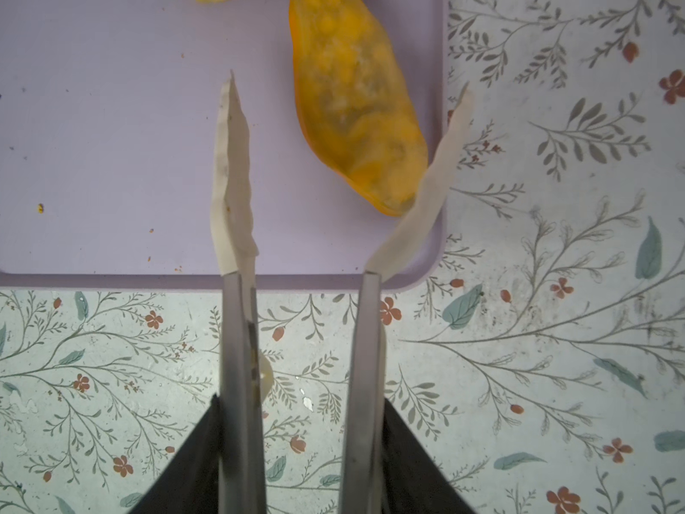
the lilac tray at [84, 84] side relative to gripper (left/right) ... Left.
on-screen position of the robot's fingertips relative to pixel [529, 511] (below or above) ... Above.
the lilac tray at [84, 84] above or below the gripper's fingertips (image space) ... Above.
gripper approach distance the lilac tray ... 20 cm.
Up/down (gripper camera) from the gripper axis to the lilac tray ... Up.
